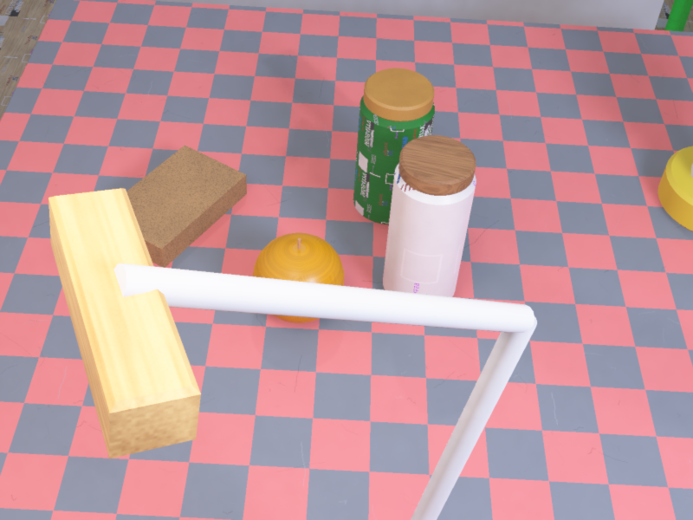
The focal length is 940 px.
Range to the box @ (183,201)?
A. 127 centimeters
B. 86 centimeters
B
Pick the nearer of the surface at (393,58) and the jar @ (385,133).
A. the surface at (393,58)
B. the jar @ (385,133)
B
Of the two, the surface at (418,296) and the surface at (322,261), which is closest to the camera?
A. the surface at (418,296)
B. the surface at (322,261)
A
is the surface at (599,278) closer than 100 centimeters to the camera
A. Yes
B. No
A
